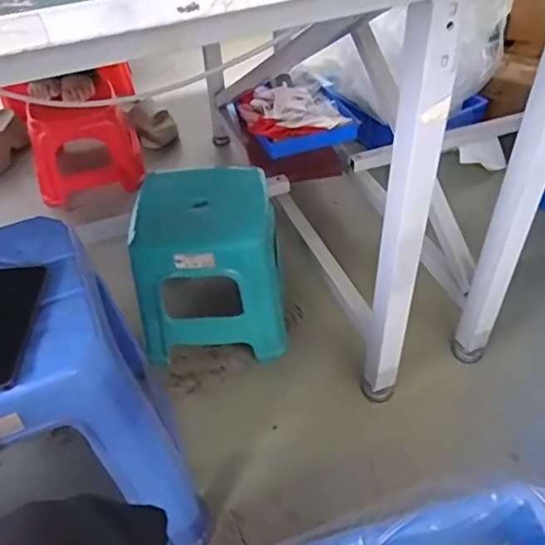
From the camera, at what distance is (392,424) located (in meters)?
0.932

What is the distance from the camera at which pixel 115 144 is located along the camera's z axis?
4.531 ft

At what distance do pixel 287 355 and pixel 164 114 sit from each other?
85.8cm

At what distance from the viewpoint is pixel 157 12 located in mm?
323

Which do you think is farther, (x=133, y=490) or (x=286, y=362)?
(x=286, y=362)

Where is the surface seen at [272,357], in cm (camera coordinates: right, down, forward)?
(0.1, 16.1, 103.8)

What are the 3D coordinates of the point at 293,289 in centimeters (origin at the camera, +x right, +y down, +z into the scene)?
(4.6, 3.7, 117.6)

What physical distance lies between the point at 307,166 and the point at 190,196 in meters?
0.445

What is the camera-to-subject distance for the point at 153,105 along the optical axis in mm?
1591

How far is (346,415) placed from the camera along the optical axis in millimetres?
952

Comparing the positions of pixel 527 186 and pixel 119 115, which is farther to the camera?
pixel 119 115

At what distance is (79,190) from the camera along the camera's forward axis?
1406mm

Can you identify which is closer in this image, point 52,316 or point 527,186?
point 52,316

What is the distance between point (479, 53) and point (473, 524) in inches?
43.39

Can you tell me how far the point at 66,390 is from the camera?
0.542 meters

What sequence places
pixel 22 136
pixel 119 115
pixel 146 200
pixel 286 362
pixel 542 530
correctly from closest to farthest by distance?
pixel 542 530 → pixel 146 200 → pixel 286 362 → pixel 119 115 → pixel 22 136

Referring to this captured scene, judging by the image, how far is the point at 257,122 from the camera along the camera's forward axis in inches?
49.68

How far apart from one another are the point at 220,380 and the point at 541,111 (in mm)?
704

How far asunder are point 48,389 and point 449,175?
1.227 meters

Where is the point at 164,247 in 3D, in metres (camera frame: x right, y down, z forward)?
(-0.178, -0.042, 0.904)

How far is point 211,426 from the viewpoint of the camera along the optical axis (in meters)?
0.984

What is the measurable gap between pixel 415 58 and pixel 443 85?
0.143 feet

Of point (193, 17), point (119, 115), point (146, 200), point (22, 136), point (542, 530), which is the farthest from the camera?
point (22, 136)
